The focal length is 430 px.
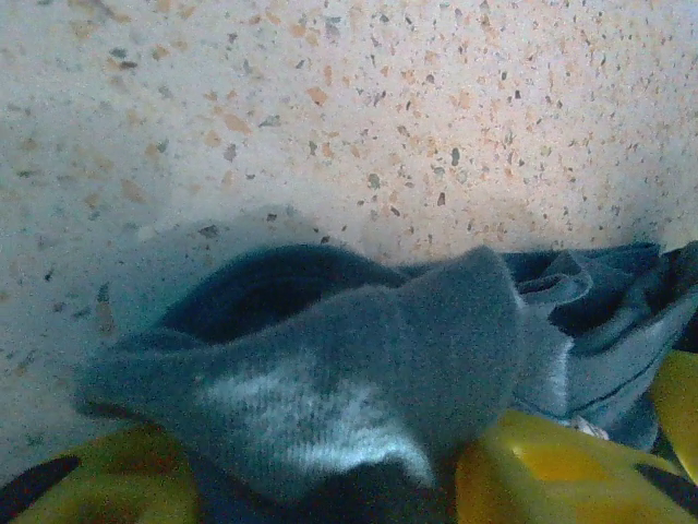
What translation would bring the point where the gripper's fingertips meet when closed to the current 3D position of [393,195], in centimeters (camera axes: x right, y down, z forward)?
(0.9, -5.0, 1.0)

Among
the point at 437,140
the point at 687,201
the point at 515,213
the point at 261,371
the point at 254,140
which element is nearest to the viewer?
the point at 261,371

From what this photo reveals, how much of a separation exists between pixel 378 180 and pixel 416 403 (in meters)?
0.053

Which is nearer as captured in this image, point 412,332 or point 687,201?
point 412,332

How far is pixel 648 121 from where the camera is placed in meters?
0.161

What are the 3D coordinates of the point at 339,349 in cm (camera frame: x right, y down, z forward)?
(-0.1, 1.3, 6.4)

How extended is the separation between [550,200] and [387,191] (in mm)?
65

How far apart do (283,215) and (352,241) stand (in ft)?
0.061

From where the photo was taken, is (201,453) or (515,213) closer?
(201,453)

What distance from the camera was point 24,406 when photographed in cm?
7.0

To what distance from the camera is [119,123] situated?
0.233 ft

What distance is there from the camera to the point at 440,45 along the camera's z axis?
10.3 cm

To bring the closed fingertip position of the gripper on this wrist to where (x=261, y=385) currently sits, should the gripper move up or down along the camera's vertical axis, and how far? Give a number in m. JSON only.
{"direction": "up", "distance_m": 0.016}

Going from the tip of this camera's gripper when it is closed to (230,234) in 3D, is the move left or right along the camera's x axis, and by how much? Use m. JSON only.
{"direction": "left", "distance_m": 0.025}

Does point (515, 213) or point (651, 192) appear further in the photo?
point (651, 192)

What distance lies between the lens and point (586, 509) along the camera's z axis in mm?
58

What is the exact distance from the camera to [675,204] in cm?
18.4

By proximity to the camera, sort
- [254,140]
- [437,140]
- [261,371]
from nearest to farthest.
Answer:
[261,371], [254,140], [437,140]

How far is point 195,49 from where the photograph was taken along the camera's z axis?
75mm

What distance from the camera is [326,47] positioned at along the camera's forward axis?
8.8cm

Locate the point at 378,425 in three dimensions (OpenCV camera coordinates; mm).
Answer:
(5, 25, 65)

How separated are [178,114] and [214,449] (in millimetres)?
56

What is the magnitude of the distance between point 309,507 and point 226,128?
67mm

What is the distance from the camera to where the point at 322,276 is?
91mm

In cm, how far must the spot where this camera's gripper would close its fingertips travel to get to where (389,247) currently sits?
4.1

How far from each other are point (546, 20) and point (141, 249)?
126mm

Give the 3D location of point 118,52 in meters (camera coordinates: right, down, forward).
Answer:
(-0.038, -0.034, 0.069)
